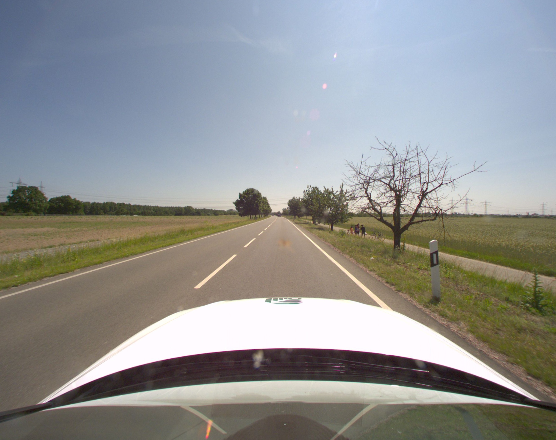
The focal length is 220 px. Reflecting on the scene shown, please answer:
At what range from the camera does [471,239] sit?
15.5 metres

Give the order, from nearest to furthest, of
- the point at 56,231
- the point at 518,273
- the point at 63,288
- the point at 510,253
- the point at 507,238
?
the point at 63,288, the point at 518,273, the point at 510,253, the point at 507,238, the point at 56,231

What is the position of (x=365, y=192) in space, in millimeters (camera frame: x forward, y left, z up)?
(11775, -4671, 1444)

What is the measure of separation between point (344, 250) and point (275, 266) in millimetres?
3746

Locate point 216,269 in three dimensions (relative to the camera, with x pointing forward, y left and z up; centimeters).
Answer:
(633, 173, -136)

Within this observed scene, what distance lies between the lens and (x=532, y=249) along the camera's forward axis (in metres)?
11.9

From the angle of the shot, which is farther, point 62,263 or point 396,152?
point 396,152

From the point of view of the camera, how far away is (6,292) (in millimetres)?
4629

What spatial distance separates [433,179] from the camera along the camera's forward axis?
1079cm

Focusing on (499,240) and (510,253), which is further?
(499,240)

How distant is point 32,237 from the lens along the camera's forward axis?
22865mm

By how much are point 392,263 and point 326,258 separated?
78.9 inches

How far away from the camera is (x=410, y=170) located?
1089 centimetres

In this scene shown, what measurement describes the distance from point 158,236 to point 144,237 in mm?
2147

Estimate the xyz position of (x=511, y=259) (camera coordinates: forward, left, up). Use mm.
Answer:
(11627, -12257, -2045)

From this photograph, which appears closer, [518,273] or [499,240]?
[518,273]

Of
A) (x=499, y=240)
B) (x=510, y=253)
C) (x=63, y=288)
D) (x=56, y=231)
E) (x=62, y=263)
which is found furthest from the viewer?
(x=56, y=231)

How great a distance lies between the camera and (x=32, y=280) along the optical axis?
546 centimetres

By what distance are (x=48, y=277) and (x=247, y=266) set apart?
4.99m

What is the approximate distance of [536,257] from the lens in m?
10.9

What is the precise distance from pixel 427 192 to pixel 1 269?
16001 mm

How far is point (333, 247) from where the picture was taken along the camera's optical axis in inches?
409

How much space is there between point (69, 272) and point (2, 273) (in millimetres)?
2102
